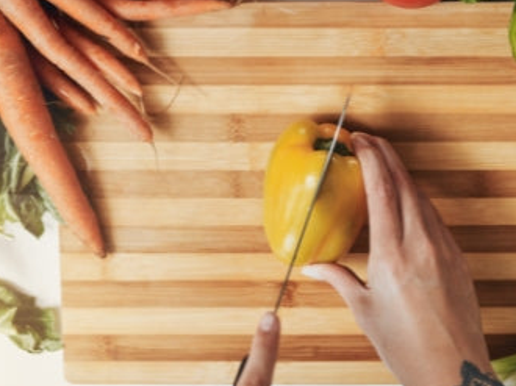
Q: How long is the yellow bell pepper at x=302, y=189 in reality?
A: 9.3 cm.
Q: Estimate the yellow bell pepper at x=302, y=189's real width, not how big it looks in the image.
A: 6.6 cm.
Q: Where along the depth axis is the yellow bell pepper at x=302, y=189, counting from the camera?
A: 61.2 cm.
